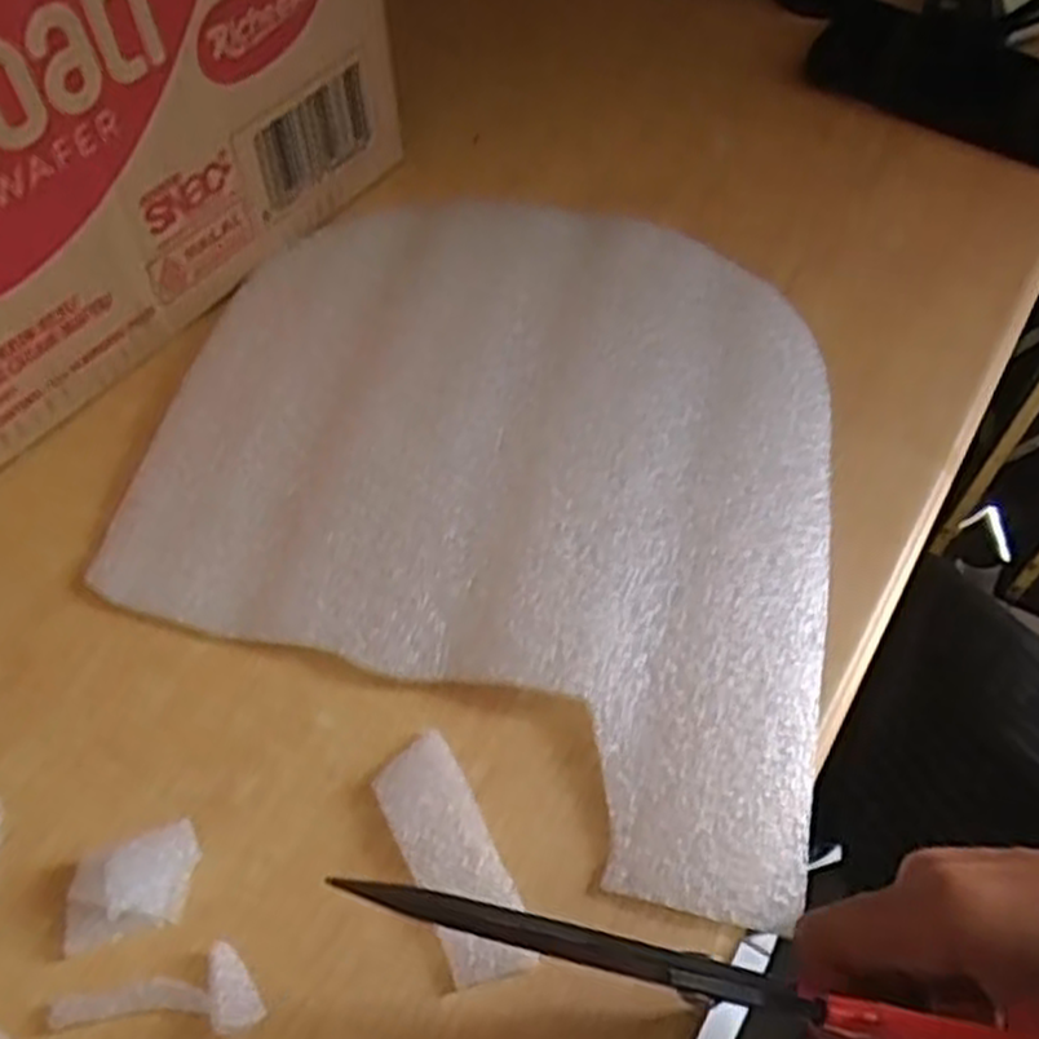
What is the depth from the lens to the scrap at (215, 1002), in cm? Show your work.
Opposite edges: (49, 1029), (241, 958)
Actual size across the view ≈ 6.0 cm
Size in pixels = √((241 - 49)² + (1029 - 958)²) = 205 px
Focal length ≈ 970 px
Depth = focal length · actual size / size in pixels = 970 · 6.0 / 205 = 28.4 cm
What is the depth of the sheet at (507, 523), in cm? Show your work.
Opposite edges: (121, 498), (804, 894)
Actual size across the view ≈ 31.0 cm
Size in pixels = √((804 - 121)² + (894 - 498)²) = 789 px
Depth = focal length · actual size / size in pixels = 970 · 31.0 / 789 = 38.1 cm
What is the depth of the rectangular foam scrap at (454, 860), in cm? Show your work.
Opposite edges: (405, 747), (503, 977)
Actual size across the view ≈ 7.9 cm
Size in pixels = √((503 - 405)² + (977 - 747)²) = 250 px
Depth = focal length · actual size / size in pixels = 970 · 7.9 / 250 = 30.7 cm
